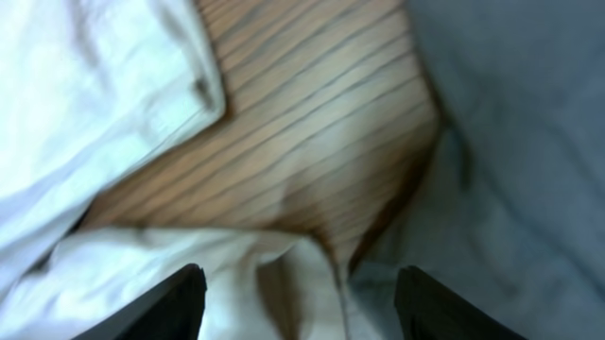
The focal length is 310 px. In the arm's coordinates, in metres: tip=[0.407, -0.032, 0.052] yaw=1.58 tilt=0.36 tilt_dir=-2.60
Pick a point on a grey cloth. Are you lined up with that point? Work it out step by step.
Grey cloth: at (498, 230)
Going straight down, the gripper lands at: (322, 225)
Gap right in the picture ~ 0.072 m
Gap up in the picture ~ 0.008 m
Picture right, in the arm's axes = (cos(yaw), sin(yaw)) = (cos(1.58), sin(1.58)) = (-0.009, 1.000)
Picture up, in the arm's axes = (-sin(yaw), cos(yaw)) = (-1.000, -0.009)
Move = gap right * picture right + gap up * picture up = 0.072 * (-0.009, 1.000) + 0.008 * (-1.000, -0.009) = (-0.009, 0.072) m
New position = tip + move = (0.407, -0.032) + (-0.009, 0.072) = (0.398, 0.040) m
Distance to move = sqrt((-0.009)**2 + 0.072**2) = 0.073 m
Lined up (within 0.02 m)? 0.073 >= 0.02, so no
